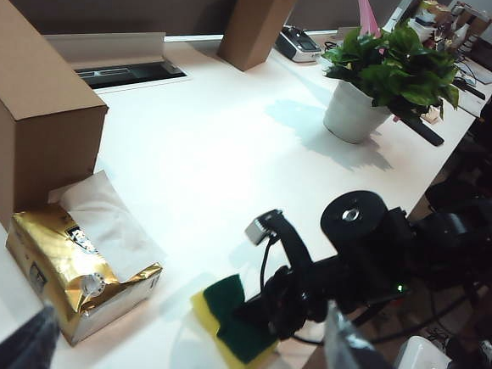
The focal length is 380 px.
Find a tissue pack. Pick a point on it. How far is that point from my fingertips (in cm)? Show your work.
Where the fingertips would meet: at (190, 320), depth ≈ 9.5 cm
Tissue pack: at (70, 276), depth ≈ 36.8 cm
Ahead = object depth - fingertip depth = 36.8 - 9.5 = 27.3 cm
Right of the fingertips ≈ -14.0 cm
Down from the fingertips ≈ 6.6 cm
Straight-line distance = √(ahead² + right² + down²) = √(27.3² + (-14.0)² + 6.6²) = 31.4 cm
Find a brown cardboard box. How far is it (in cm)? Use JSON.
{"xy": [27, 120], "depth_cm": 34.0}
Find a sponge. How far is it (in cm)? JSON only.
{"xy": [243, 343], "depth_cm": 43.6}
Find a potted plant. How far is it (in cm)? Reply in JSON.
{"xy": [388, 75], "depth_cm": 81.4}
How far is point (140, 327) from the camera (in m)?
0.42
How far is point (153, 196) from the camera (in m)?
0.57
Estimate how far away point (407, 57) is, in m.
0.86
